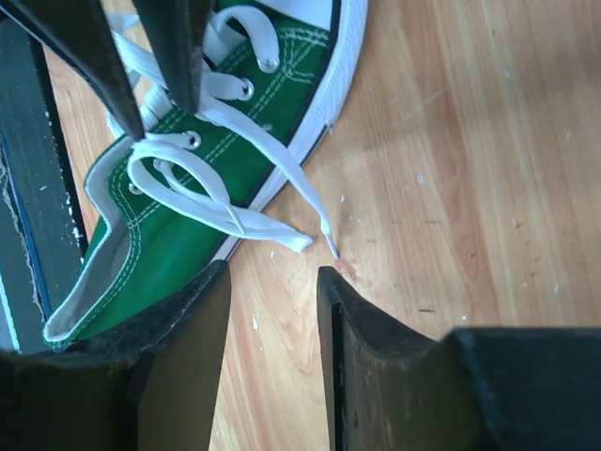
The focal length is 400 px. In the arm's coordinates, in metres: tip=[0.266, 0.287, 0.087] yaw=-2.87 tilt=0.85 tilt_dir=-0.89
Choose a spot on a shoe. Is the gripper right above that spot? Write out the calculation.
Shoe: at (179, 187)
Where the gripper would land: (336, 242)
Offset right in the image ≈ -0.060 m
Offset up in the image ≈ 0.030 m
Image right, in the arm's axes = (cos(yaw), sin(yaw)) = (cos(-2.87), sin(-2.87)) = (-0.963, -0.268)
Image up, in the arm's axes = (-sin(yaw), cos(yaw)) = (0.268, -0.963)
Move = offset right × image right + offset up × image up = -0.060 × (-0.963, -0.268) + 0.030 × (0.268, -0.963) = (0.066, -0.013) m
Goal = tip + move = (0.266, 0.287) + (0.066, -0.013) = (0.332, 0.274) m
Length of the move = √(0.066² + (-0.013)²) = 0.067 m
Lined up (within 0.02 m)? 0.067 ≥ 0.02, so no
